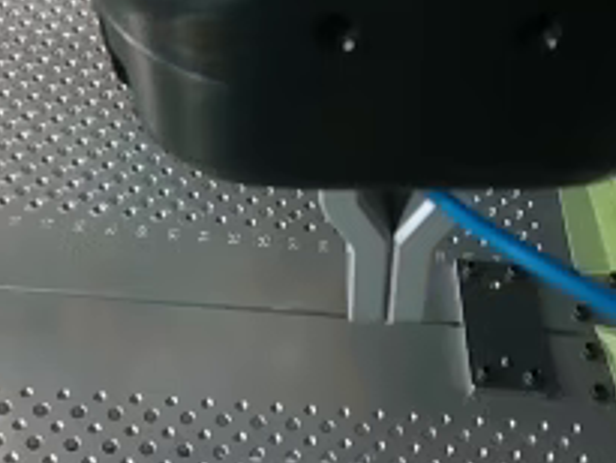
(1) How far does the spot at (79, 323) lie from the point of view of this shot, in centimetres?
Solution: 54.4
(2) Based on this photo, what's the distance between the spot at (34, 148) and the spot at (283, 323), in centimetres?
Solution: 21.6
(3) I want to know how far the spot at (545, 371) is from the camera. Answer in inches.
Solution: 22.1
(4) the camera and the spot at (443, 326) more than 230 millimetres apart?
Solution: yes
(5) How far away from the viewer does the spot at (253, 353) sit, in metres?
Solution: 0.547
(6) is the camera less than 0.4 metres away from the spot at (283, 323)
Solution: no
